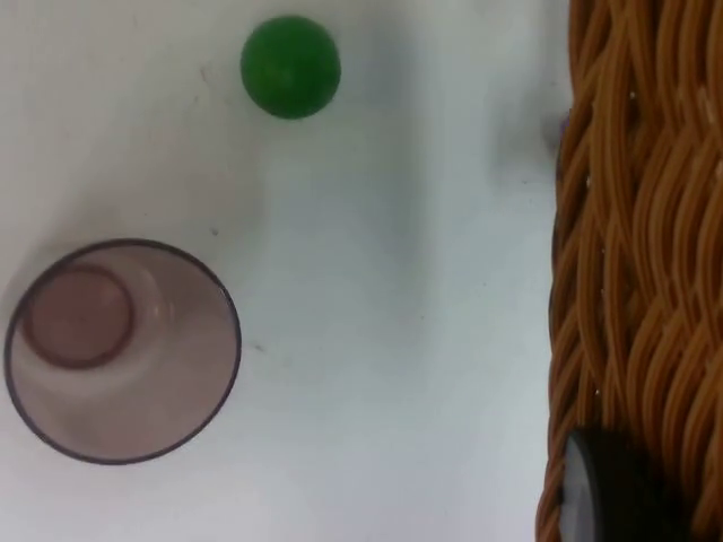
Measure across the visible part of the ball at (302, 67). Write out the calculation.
True size ≈ 4.4 cm
Endpoints: (241, 67), (340, 67)
Size in pixels = 340 − 241 = 99 px
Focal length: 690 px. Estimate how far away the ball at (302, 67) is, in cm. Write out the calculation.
Depth = focal length × true size / size in pixels = 690 × 4.4 / 99 = 30.7 cm
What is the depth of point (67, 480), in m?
0.298
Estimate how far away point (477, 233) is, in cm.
40.5
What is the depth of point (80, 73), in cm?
29.2
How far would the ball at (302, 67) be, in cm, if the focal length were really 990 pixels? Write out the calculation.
Depth = focal length × true size / size in pixels = 990 × 4.4 / 99 = 44.0 cm
